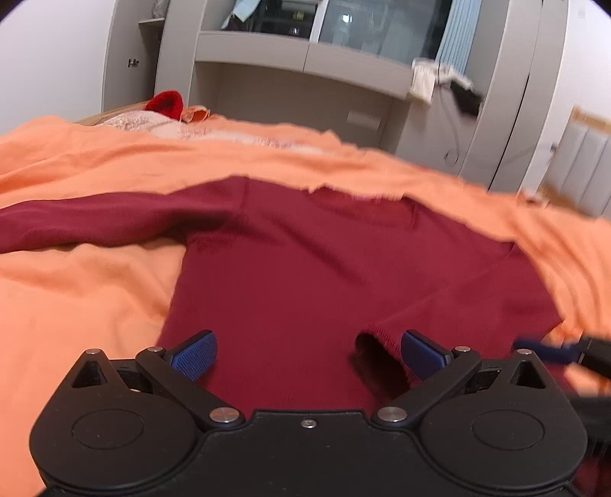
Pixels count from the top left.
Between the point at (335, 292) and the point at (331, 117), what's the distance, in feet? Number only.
7.1

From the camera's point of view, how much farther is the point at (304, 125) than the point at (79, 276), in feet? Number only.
6.3

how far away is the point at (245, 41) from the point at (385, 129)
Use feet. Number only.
4.1

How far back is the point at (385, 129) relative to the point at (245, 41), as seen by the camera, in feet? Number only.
2.4

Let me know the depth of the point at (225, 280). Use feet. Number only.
0.7

